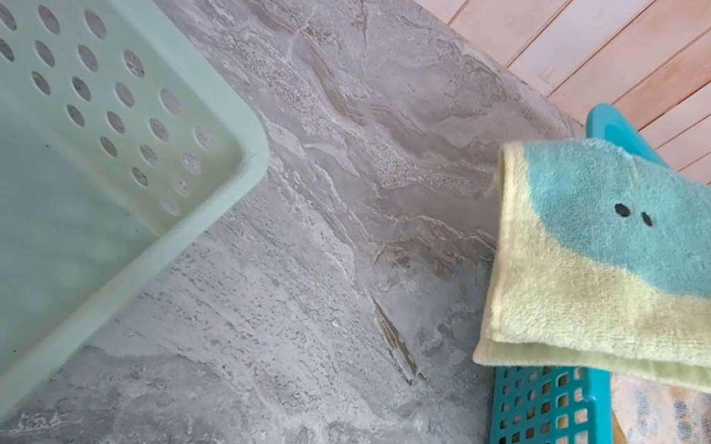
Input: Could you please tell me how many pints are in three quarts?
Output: Six pints
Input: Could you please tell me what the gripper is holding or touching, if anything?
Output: Nothing that can be seen
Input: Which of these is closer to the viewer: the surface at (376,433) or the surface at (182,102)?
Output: The surface at (182,102).
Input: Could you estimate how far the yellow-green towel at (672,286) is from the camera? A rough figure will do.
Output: 22 cm.
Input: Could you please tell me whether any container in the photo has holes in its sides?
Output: Yes, there are holes in the sides.
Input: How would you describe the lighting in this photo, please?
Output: Fairly even and soft
